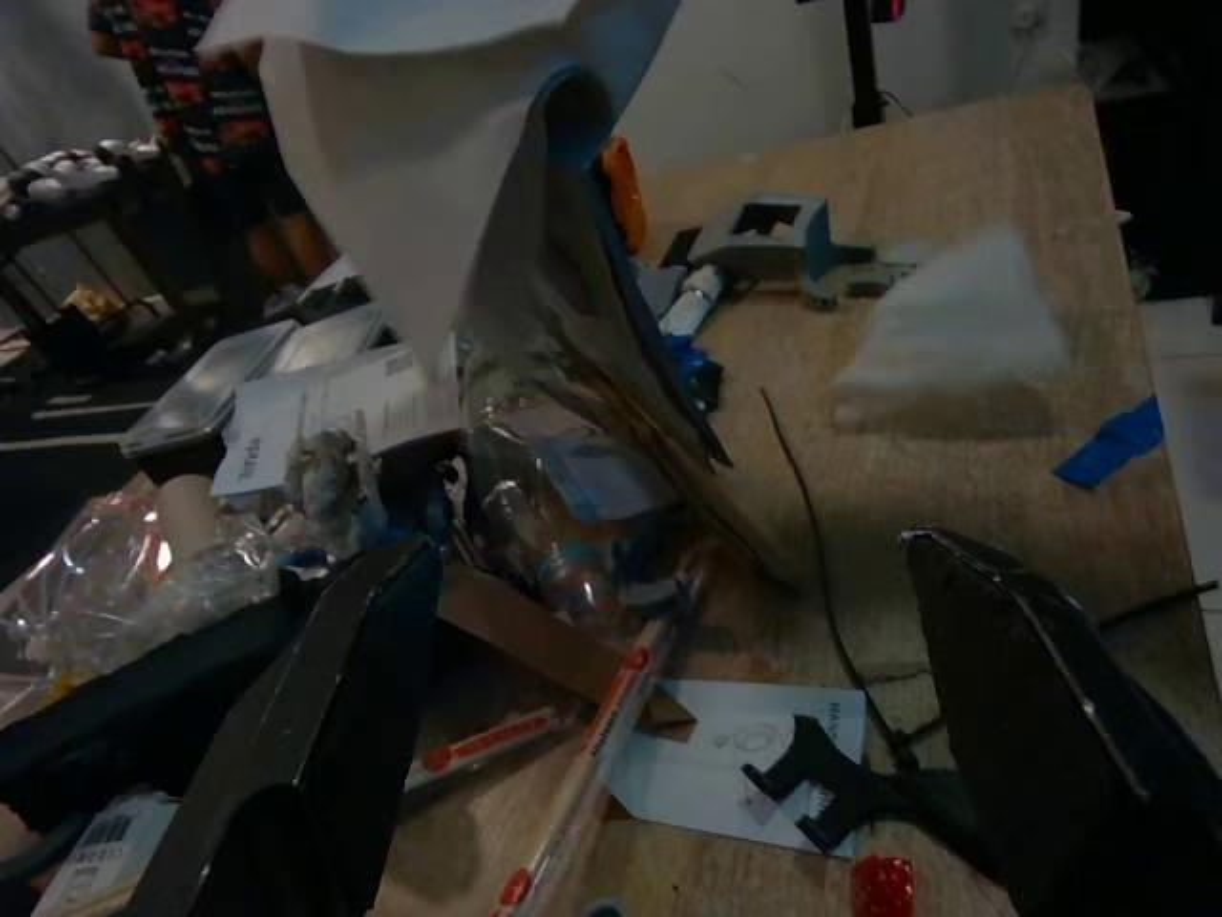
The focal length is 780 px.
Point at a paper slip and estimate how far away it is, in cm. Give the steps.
Location: (409, 402)
Opposite edges: (228, 443), (457, 384)
Size in pixels = √((457 - 228)² + (443 - 384)²) = 236 px
True size ≈ 13.5 cm
Depth = focal length · true size / size in pixels = 780 · 13.5 / 236 = 44.6 cm
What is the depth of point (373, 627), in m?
0.081
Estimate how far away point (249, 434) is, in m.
0.430
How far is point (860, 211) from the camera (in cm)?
55.3
